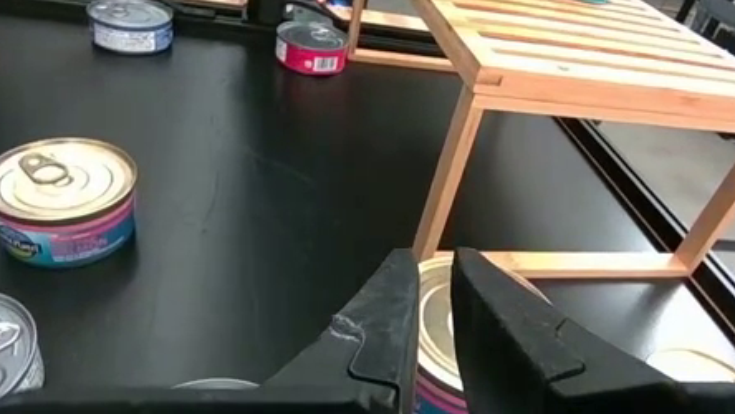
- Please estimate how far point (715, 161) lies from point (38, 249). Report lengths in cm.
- 323.7 cm
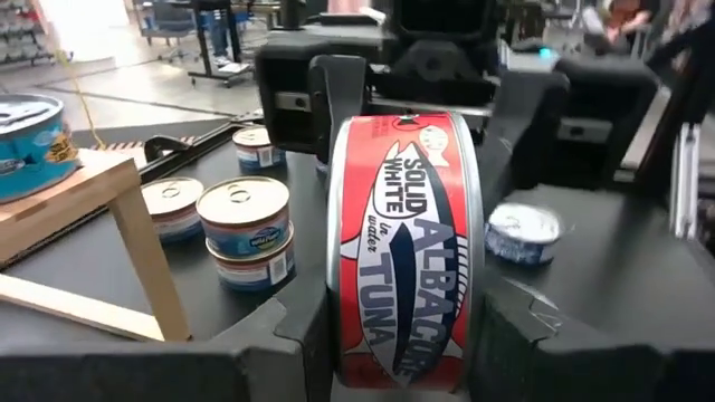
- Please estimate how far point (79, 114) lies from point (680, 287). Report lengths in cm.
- 426.0 cm
